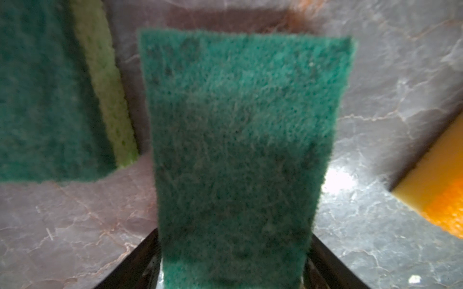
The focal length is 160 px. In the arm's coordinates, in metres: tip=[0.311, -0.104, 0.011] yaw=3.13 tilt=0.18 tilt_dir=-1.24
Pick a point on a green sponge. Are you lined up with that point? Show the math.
Green sponge: pixel (55, 143)
Going straight down, the gripper lands at: (228, 231)
Error right in the picture ≈ -0.066 m
Error up in the picture ≈ 0.057 m
Picture right, in the arm's axes = (cos(yaw), sin(yaw)) = (cos(3.13), sin(3.13)) = (-1.000, 0.012)
Picture up, in the arm's axes = (-sin(yaw), cos(yaw)) = (-0.012, -1.000)
Move = error right × picture right + error up × picture up = -0.066 × (-1.000, 0.012) + 0.057 × (-0.012, -1.000) = (0.065, -0.058) m
New position = tip + move = (0.311, -0.104) + (0.065, -0.058) = (0.376, -0.162) m
Distance to move = √(0.065² + (-0.058)²) = 0.087 m
Lined up (within 0.02 m)? 0.087 ≥ 0.02, so no
